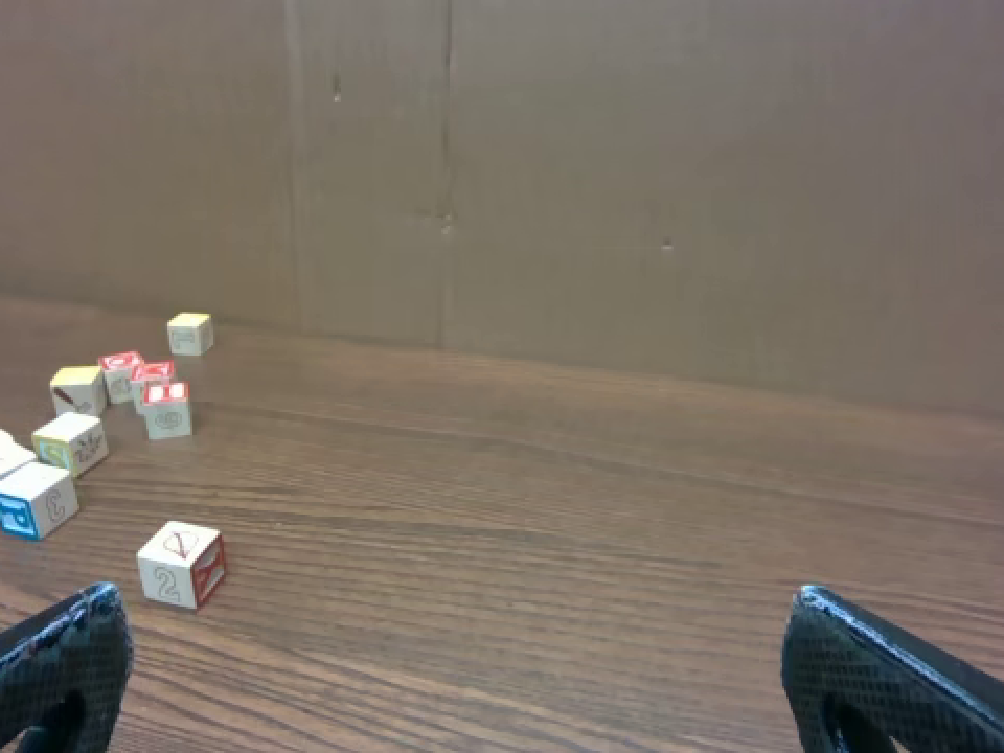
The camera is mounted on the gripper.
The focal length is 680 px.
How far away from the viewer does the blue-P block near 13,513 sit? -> 38.3cm
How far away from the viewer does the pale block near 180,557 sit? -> 33.5cm
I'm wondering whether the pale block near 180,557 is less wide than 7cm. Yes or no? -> yes
